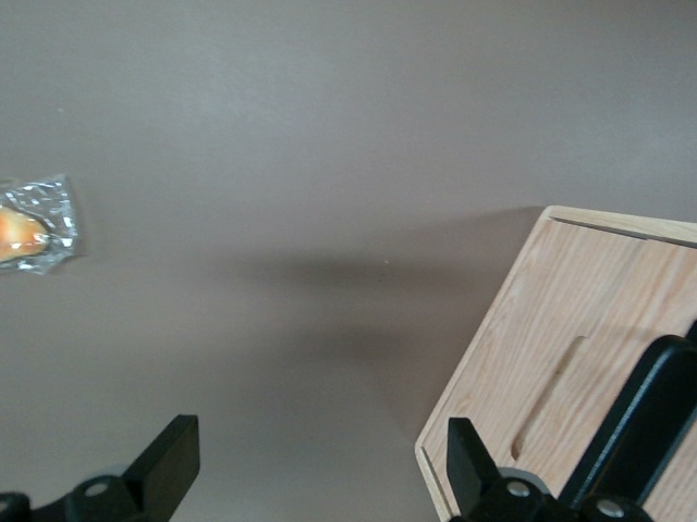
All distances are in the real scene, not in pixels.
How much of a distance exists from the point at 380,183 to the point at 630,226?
0.767 feet

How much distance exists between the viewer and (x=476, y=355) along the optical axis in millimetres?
485

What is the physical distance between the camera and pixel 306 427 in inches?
20.01

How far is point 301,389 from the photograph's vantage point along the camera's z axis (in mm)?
495

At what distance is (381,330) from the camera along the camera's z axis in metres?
0.492

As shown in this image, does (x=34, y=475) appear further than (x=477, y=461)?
Yes

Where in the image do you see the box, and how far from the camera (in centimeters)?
(577, 369), 33.9 centimeters

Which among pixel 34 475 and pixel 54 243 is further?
pixel 34 475

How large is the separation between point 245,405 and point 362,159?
12.15 inches

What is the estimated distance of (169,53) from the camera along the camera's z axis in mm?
399

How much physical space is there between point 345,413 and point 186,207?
0.300m

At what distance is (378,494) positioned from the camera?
1.791ft

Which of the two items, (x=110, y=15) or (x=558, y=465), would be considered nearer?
(x=558, y=465)

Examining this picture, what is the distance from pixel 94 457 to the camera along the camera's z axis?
1.570ft

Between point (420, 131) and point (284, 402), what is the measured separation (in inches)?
13.55

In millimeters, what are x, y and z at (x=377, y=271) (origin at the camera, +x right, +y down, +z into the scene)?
(29, 5, 476)

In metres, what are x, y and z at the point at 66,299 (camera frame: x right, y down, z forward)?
(-0.295, 0.034, 0.435)

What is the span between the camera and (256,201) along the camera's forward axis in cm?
44.1
